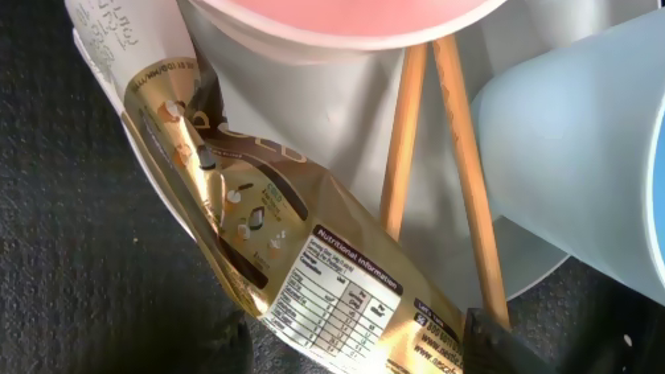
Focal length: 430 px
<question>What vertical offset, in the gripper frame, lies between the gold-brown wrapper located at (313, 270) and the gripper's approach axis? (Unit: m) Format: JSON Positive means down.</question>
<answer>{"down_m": -0.008}</answer>
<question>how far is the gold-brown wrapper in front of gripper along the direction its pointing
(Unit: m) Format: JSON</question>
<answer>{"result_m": 0.012}</answer>
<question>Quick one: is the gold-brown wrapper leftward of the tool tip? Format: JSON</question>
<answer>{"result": true}</answer>
